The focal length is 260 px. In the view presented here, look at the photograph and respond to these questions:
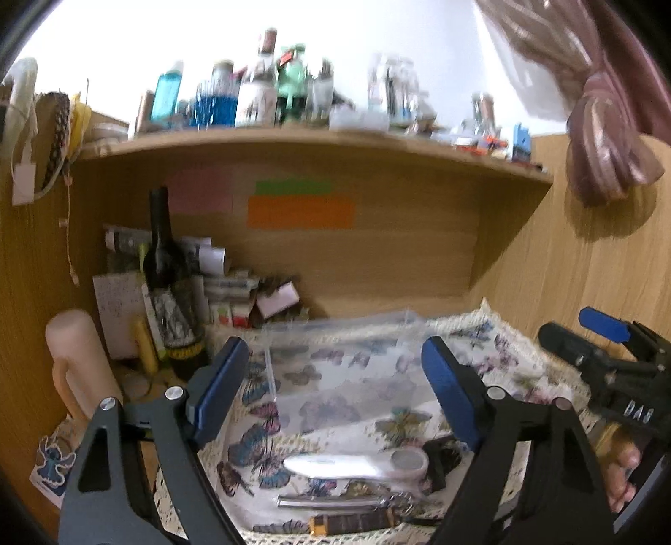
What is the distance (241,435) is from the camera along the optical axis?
25.2 cm

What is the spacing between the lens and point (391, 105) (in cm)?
40.9

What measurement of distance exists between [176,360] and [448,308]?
604 millimetres

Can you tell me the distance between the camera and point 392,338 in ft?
1.596

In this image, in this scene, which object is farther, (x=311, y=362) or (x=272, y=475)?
(x=311, y=362)

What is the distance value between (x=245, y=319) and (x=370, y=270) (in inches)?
10.84

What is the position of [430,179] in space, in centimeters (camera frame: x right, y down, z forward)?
(20.4, -20.0, 50.6)

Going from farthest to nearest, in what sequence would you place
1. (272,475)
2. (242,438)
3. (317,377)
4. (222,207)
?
(222,207) → (317,377) → (242,438) → (272,475)

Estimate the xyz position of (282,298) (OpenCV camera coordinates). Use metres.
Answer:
(-0.093, 0.046, 0.451)

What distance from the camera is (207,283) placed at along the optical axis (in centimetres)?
38.1

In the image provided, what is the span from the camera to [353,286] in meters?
0.550

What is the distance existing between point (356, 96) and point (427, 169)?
21.5 cm

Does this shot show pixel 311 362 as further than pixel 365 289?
No

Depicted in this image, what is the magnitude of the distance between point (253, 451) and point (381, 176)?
50.4 cm

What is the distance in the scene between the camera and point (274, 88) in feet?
0.854

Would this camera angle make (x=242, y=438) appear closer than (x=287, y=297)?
Yes

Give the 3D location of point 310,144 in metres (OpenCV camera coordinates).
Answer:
(-0.029, -0.150, 0.277)

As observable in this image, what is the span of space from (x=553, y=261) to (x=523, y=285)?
9.1cm

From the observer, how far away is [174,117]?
239 mm

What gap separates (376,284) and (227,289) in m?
0.312

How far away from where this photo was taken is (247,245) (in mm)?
483

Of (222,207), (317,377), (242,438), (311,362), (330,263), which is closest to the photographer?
(242,438)

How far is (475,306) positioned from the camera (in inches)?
22.66
